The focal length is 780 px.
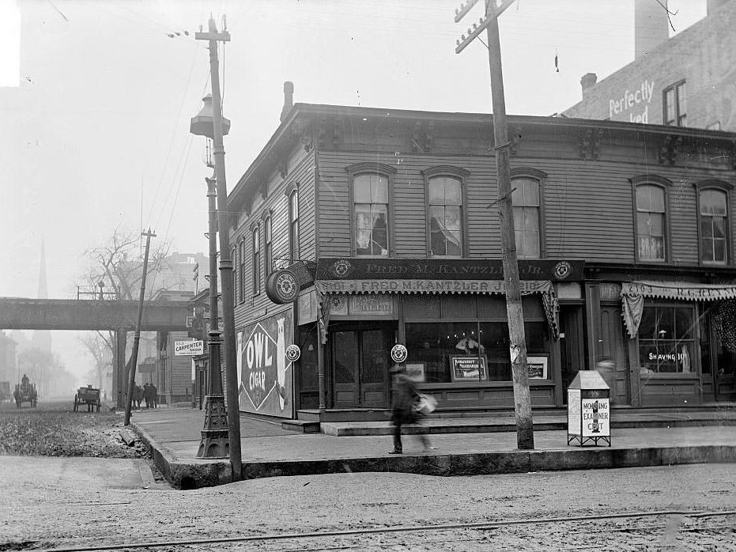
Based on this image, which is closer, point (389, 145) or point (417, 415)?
point (417, 415)

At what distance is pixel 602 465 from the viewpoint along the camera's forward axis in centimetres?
1294

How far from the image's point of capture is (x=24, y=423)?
28894 mm

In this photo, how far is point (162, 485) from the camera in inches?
492

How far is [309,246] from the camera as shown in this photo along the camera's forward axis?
19.7 m

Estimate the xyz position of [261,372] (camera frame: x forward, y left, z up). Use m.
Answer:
(24.32, 3.33, -2.99)

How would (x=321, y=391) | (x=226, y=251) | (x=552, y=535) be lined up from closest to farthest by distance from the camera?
1. (x=552, y=535)
2. (x=226, y=251)
3. (x=321, y=391)

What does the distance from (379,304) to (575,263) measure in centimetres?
532

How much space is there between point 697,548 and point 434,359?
12.6 m

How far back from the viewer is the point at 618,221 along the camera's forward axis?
21240 millimetres

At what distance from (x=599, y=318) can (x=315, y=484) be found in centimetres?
1199

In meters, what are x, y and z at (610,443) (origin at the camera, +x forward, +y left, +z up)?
(13.85, -4.31, -2.97)

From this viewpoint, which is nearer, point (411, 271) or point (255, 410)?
point (411, 271)

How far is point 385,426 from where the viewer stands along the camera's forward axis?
17484 mm

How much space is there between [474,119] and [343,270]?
17.5ft

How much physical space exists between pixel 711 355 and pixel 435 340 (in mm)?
7978

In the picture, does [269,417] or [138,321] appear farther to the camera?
[138,321]

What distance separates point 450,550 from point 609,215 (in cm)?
1577

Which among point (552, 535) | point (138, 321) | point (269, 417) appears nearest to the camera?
point (552, 535)

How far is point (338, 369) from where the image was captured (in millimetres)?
19814

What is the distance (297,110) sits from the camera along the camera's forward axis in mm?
19159

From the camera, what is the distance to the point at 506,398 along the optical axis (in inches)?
779

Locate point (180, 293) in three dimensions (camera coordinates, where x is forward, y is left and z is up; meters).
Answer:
(66.27, 15.91, -1.44)
